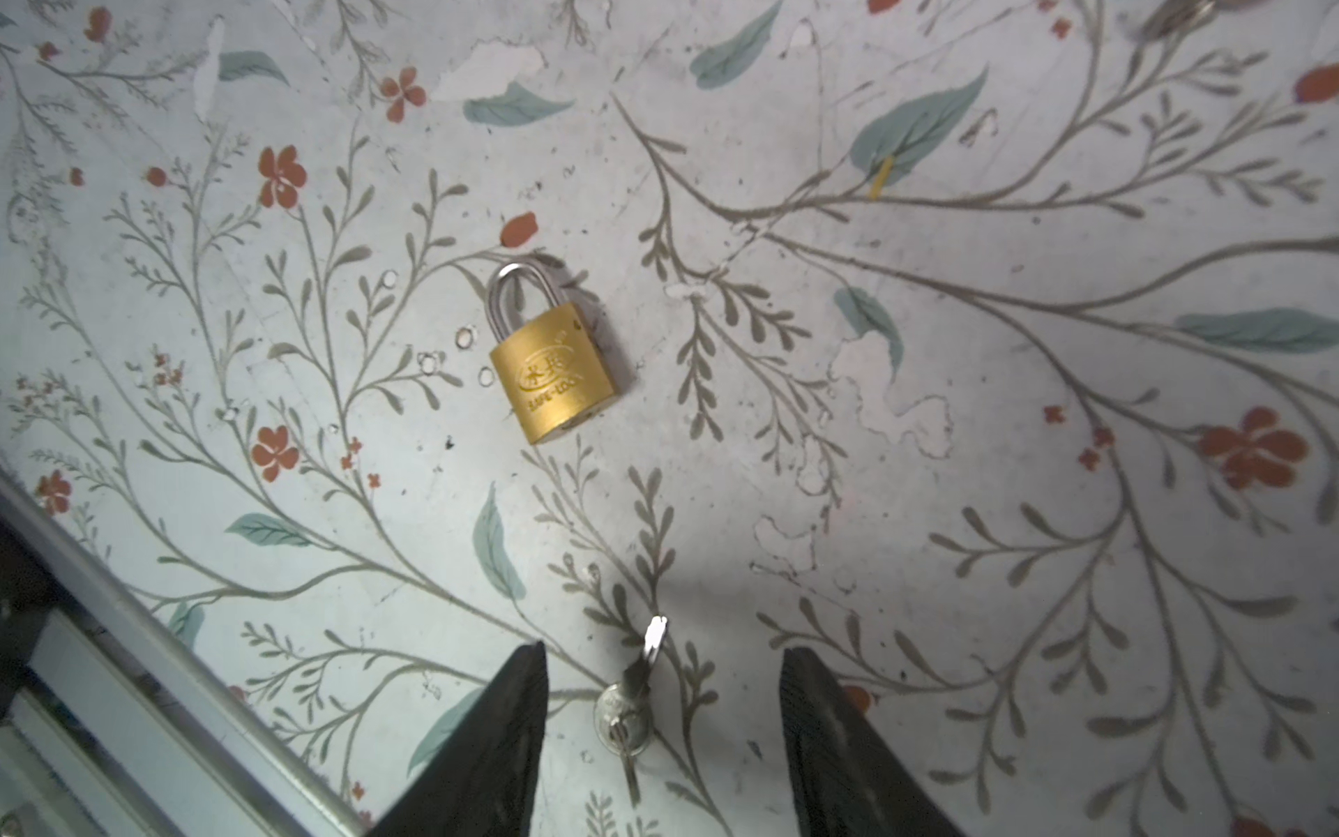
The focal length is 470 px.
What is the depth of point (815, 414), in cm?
10.7
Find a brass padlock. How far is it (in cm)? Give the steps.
Location: (555, 379)
Edge pixels: (502, 266), (576, 422)
Span in pixels = √((576 - 502)² + (422 - 266)²) = 173 px
True span ≈ 4.3 cm
Distance from the camera = focal length × true span / span in pixels = 470 × 4.3 / 173 = 11.7 cm
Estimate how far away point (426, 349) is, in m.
0.13
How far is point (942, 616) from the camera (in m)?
0.10
